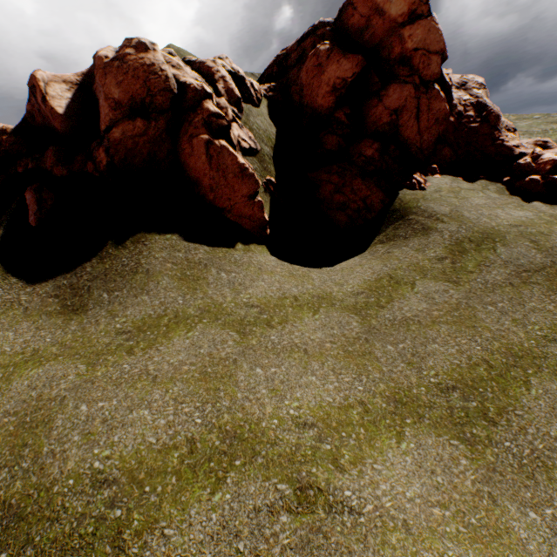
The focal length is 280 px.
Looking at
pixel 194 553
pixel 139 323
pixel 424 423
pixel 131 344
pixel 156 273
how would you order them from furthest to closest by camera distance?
pixel 156 273 → pixel 139 323 → pixel 131 344 → pixel 424 423 → pixel 194 553

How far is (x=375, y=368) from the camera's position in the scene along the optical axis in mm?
5976

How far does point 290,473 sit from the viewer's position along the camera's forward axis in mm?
4035

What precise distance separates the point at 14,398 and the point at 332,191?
1137cm

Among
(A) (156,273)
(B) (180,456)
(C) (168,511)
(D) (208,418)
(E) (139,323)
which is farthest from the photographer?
(A) (156,273)

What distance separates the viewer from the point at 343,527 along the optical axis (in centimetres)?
369

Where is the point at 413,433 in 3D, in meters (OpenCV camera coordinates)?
(2.38, 2.74, 4.93)

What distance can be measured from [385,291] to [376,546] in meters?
5.62

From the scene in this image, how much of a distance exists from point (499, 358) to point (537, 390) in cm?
79

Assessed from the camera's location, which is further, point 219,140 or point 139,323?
point 219,140

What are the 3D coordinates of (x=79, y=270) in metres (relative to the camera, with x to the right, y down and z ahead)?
(-5.40, -0.21, 7.57)

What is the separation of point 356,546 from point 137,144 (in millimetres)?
10560

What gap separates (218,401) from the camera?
4.95 m

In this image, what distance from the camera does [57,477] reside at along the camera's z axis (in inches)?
159

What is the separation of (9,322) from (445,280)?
11.4m

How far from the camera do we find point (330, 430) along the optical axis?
4.77 m

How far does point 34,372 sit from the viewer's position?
18.0ft

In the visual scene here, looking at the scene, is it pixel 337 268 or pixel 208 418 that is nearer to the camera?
pixel 208 418

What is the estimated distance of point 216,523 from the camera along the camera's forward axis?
363cm

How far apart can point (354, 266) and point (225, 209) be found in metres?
4.75

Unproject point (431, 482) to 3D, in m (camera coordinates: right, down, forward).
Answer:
(2.35, 3.15, 4.32)

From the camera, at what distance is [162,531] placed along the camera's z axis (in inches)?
140
